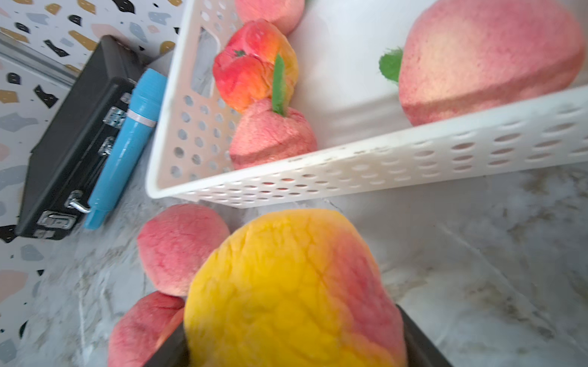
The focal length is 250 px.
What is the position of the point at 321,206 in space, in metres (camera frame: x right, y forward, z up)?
(0.021, 0.193, -0.016)

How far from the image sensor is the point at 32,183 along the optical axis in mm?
435

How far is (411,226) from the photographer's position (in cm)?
15.5

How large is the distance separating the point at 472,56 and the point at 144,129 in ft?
1.264

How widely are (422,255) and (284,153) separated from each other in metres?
0.102

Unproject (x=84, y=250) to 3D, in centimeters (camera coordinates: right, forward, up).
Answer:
(-32.6, 40.1, -9.7)

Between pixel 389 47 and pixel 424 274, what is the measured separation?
15.4 cm

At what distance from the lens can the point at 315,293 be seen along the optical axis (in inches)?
2.46

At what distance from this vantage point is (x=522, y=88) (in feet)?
0.304

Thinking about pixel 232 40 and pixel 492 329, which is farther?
pixel 232 40

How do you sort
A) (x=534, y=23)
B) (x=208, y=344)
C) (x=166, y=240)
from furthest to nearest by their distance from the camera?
(x=166, y=240) > (x=534, y=23) > (x=208, y=344)

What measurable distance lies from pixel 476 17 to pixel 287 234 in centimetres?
11.0

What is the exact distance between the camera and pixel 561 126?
87mm

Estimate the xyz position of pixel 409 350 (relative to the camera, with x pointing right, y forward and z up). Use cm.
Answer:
(3.4, 7.6, -4.6)

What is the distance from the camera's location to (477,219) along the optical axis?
0.138m

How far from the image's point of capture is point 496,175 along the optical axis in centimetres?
13.8

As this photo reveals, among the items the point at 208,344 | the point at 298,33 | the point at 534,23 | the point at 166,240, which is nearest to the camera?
the point at 208,344

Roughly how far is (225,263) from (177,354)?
0.027m

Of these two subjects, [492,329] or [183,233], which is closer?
[492,329]

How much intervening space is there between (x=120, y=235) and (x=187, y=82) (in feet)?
0.823

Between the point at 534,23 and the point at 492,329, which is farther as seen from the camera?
the point at 492,329

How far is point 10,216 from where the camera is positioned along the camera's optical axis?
50.3cm

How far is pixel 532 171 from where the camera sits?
13.0 centimetres
